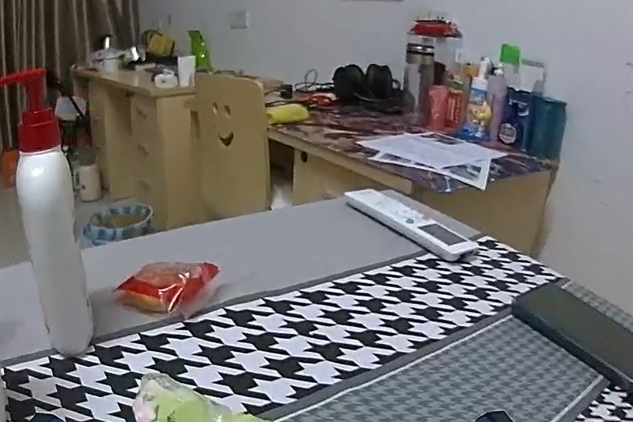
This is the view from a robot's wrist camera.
Q: With pixel rows counted downward from the top edge, which has the larger row number, the tall smooth white pump bottle near (50,239) or the dark slab-shaped phone near (592,338)?
A: the dark slab-shaped phone
Q: If the image is cropped to the columns between its right edge and the dark slab-shaped phone near (592,338)'s center, is the red packet near (168,282)'s center inside the crop?
A: no
Q: If the red packet near (168,282) is towed to the left on screen, is it being pulled toward the white remote near (410,221)?
A: no
Q: To slide the dark slab-shaped phone near (592,338) horizontally in the image until it touches the tall smooth white pump bottle near (50,239), which way does the dark slab-shaped phone near (592,338) move, left or right?
A: left
Q: With image x growing to the right, if the target is the tall smooth white pump bottle near (50,239) and the gripper is at the white remote near (410,221), is the error (target x minus gripper x) negative or positive?
A: negative
Q: If the camera faces along -z, as in OpenGL, which would have the larger z coordinate, the white remote near (410,221) or the dark slab-shaped phone near (592,338)?
A: the dark slab-shaped phone
